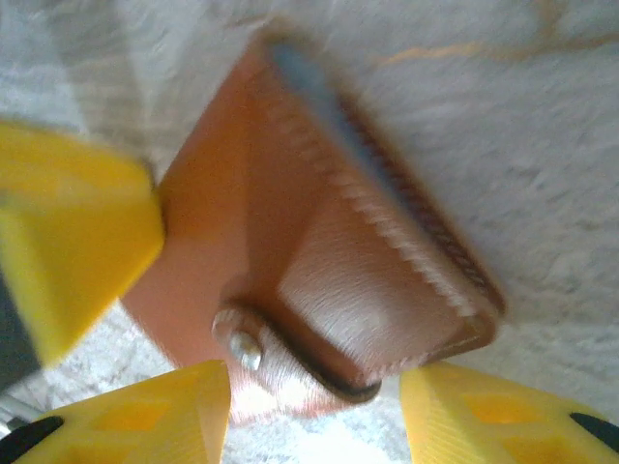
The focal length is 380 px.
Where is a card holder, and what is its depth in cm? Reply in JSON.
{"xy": [290, 222], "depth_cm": 8.1}
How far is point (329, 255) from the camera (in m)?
0.079
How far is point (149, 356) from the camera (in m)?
0.183
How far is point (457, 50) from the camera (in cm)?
6.6
